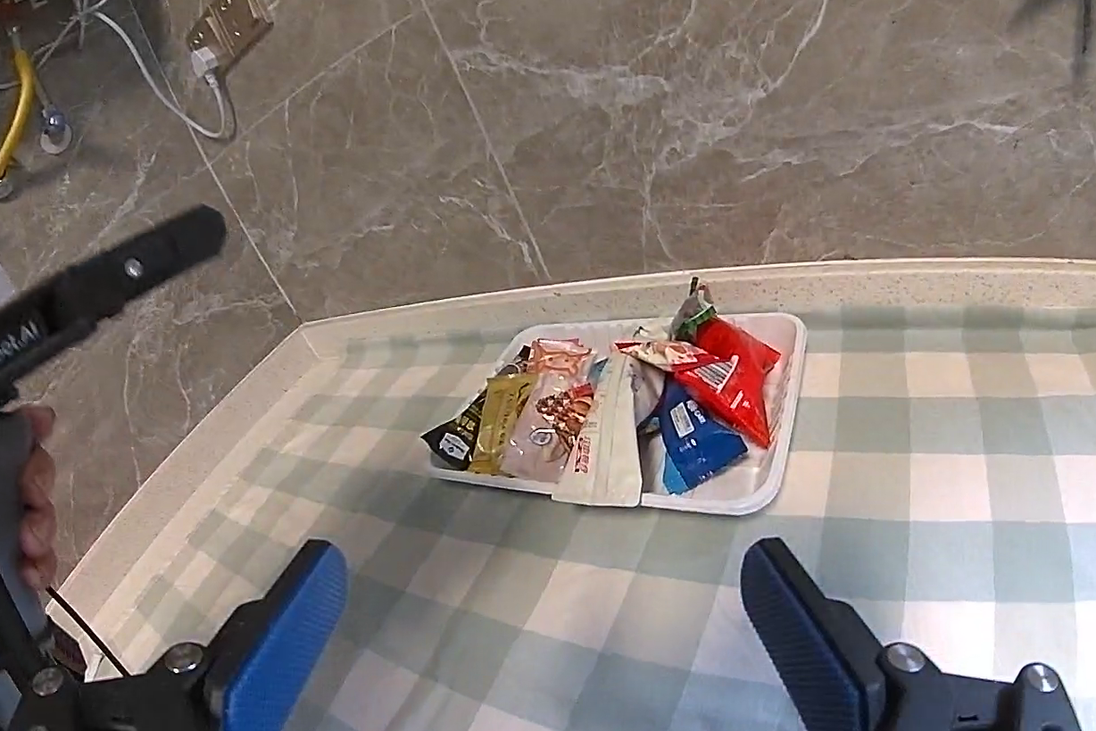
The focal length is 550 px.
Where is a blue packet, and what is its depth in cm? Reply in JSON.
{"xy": [701, 446], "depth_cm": 33.7}
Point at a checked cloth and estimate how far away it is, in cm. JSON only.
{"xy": [542, 725], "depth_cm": 25.3}
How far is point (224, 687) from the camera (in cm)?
6.4
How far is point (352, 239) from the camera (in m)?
0.617
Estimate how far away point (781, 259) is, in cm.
40.8
